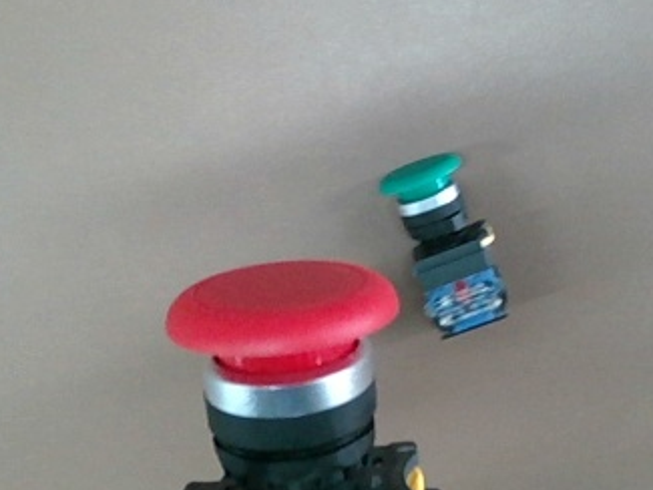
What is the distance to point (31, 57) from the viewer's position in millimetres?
378

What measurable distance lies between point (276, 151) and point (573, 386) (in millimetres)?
187

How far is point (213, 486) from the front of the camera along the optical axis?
0.507 ft

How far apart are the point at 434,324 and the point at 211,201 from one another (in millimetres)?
123

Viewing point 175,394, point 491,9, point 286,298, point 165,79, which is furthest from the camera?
point 175,394

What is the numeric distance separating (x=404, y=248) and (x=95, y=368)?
0.568 feet

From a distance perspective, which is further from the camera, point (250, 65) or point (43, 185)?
point (43, 185)

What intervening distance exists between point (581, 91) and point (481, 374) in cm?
14.5

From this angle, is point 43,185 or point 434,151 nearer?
point 434,151

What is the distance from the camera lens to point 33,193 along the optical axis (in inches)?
15.47

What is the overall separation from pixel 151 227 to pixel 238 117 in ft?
0.23

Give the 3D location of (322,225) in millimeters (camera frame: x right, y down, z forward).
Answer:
(-2, -9, 379)

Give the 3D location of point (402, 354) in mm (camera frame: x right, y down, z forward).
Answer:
(38, 55, 388)

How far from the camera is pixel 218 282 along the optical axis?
142 mm

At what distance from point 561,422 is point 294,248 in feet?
0.53

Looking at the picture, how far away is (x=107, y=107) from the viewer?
0.38 meters

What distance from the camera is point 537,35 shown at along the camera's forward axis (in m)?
0.35

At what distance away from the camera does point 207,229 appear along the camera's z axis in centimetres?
38.6

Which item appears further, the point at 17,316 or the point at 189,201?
the point at 17,316

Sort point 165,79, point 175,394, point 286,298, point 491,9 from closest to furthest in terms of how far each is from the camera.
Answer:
point 286,298 → point 491,9 → point 165,79 → point 175,394

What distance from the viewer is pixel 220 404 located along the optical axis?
0.13 meters

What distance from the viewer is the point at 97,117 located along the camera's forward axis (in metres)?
0.38

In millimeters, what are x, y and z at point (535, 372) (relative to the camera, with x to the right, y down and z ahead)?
(104, 64, 382)
